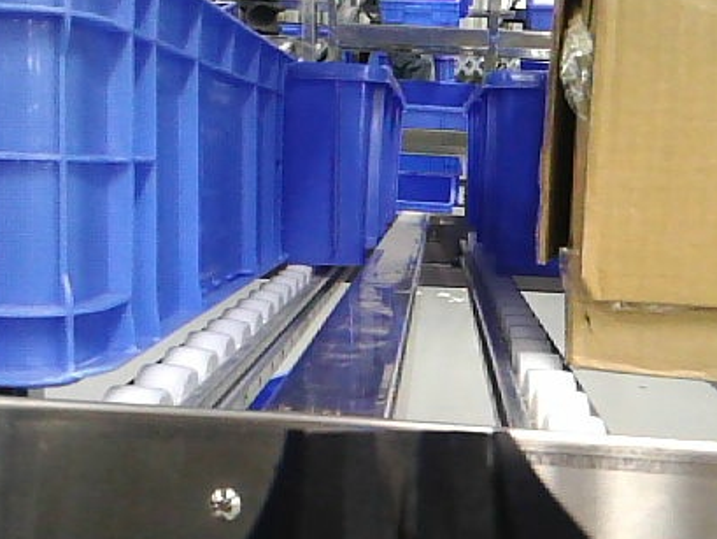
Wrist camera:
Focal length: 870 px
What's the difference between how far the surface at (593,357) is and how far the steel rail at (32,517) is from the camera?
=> About 16.8 cm
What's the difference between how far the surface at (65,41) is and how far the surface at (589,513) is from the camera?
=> About 6.2 cm
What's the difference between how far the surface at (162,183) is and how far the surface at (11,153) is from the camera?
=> About 9.3 cm
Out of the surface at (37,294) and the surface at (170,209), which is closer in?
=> The surface at (37,294)
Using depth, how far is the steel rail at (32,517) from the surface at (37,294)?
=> About 9.1 cm
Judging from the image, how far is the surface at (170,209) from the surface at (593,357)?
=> About 21.7 cm
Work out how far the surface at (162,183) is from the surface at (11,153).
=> About 9.8 cm
